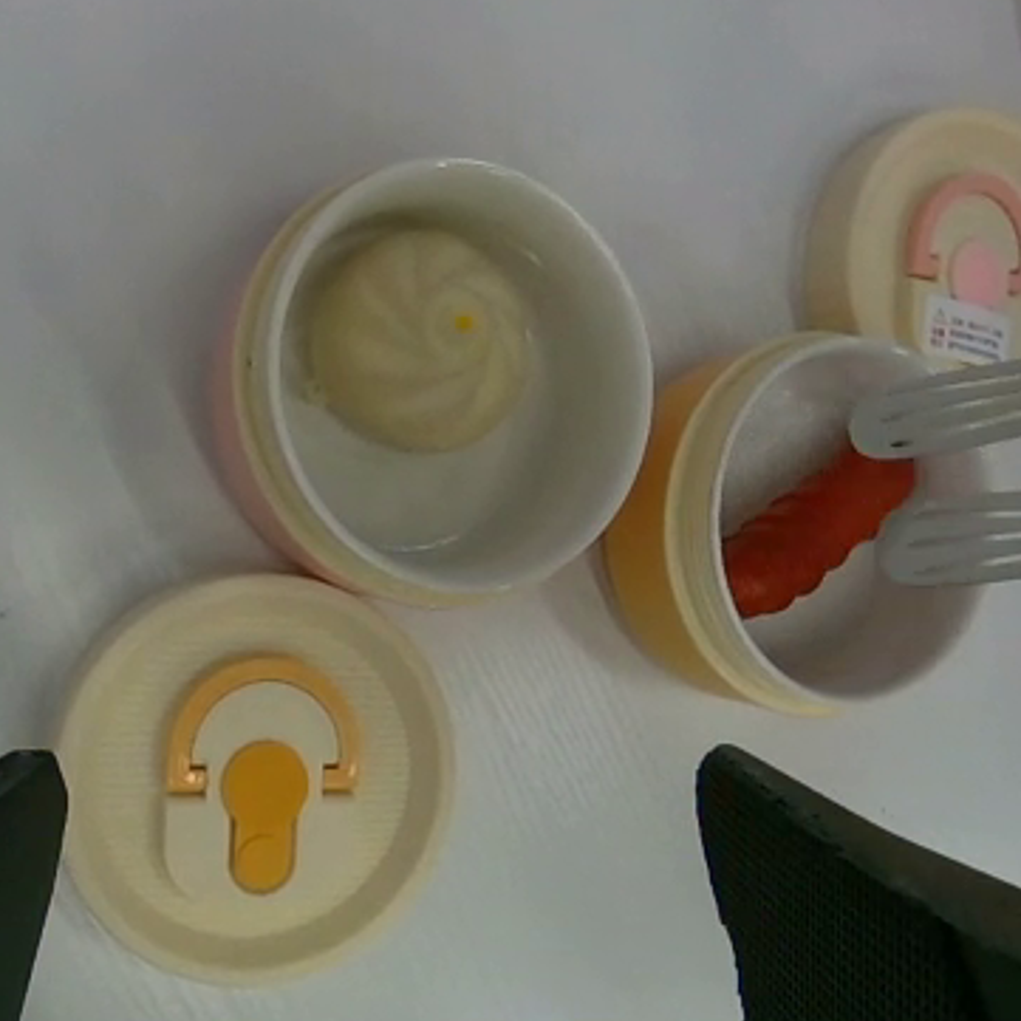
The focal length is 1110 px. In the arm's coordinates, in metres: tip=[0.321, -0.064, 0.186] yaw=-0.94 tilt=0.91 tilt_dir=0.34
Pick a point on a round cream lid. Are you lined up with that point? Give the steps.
Round cream lid: at (255, 759)
Spot straight below the gripper: (180, 701)
Gap right in the image: about 0.020 m
Gap up in the image: about -0.017 m
Image right, in the arm's axes = (cos(yaw), sin(yaw)) = (cos(-0.94), sin(-0.94)) = (0.590, -0.808)
Image up, in the arm's axes = (-sin(yaw), cos(yaw)) = (0.808, 0.590)
Move = gap right * image right + gap up * image up = 0.020 * (0.590, -0.808) + (-0.017) * (0.808, 0.590) = (-0.002, -0.026) m
Target = tip + move = (0.321, -0.064) + (-0.002, -0.026) = (0.319, -0.090) m
Length of the move = sqrt((-0.002)^2 + (-0.026)^2) = 0.026 m
Lined up (within 0.02 m)? 0.026 >= 0.02, so no
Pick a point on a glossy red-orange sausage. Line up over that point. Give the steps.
Glossy red-orange sausage: at (779, 561)
Spot straight below the gripper: (180, 701)
Gap right in the image: about 0.172 m
Gap up in the image: about 0.038 m
Image right, in the arm's axes = (cos(yaw), sin(yaw)) = (cos(-0.94), sin(-0.94)) = (0.590, -0.808)
Image up, in the arm's axes = (-sin(yaw), cos(yaw)) = (0.808, 0.590)
Move = gap right * image right + gap up * image up = 0.172 * (0.590, -0.808) + 0.038 * (0.808, 0.590) = (0.132, -0.117) m
Target = tip + move = (0.321, -0.064) + (0.132, -0.117) = (0.453, -0.181) m
Length of the move = sqrt(0.132^2 + (-0.117)^2) = 0.176 m
Lined up already (within 0.02 m)? 0.176 >= 0.02, so no
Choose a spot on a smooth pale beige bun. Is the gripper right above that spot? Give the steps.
Smooth pale beige bun: at (419, 343)
Spot straight below the gripper: (180, 701)
Gap right in the image: about 0.055 m
Gap up in the image: about 0.090 m
Image right, in the arm's axes = (cos(yaw), sin(yaw)) = (cos(-0.94), sin(-0.94)) = (0.590, -0.808)
Image up, in the arm's axes = (-sin(yaw), cos(yaw)) = (0.808, 0.590)
Move = gap right * image right + gap up * image up = 0.055 * (0.590, -0.808) + 0.090 * (0.808, 0.590) = (0.105, 0.009) m
Target = tip + move = (0.321, -0.064) + (0.105, 0.009) = (0.426, -0.055) m
Length of the move = sqrt(0.105^2 + 0.009^2) = 0.105 m
Lined up (within 0.02 m)? 0.105 >= 0.02, so no
